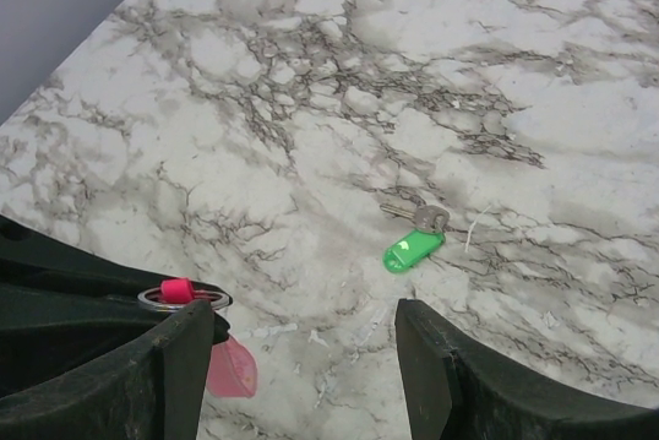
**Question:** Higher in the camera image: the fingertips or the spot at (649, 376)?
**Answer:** The fingertips.

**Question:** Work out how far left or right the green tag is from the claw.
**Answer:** Right: 76 millimetres.

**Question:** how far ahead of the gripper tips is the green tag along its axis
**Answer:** 146 millimetres.

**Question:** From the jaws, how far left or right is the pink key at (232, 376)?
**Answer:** Left: 36 millimetres.

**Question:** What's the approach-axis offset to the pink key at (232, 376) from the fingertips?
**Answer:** 17 millimetres.

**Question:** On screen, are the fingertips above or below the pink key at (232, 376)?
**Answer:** Above.

